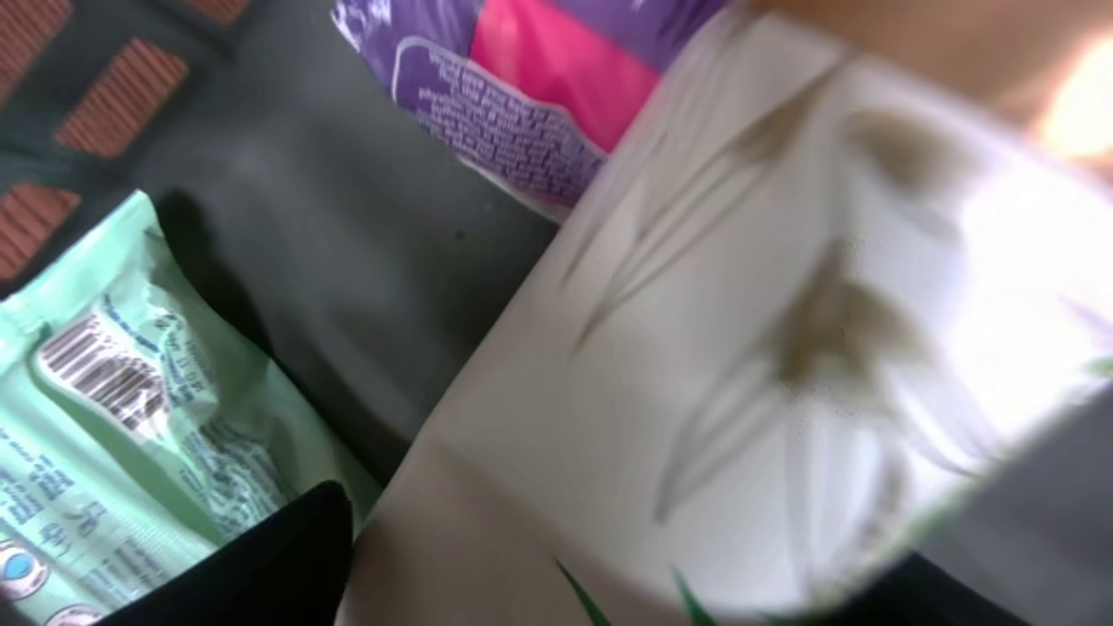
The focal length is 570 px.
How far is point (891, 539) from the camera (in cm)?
6.1
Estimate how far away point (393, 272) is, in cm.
12.8
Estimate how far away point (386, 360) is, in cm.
13.1
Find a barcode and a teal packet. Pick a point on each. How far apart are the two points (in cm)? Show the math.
Barcode: at (98, 366), depth ≈ 11.2 cm
Teal packet: at (167, 440), depth ≈ 11.4 cm
Offset in the image plane ≈ 2.0 cm
Depth offset = 11.4 − 11.2 = 0.2 cm
Straight-line distance = √(offset in the image plane² + depth offset²) = √(2.0² + 0.2²) = 2.0 cm
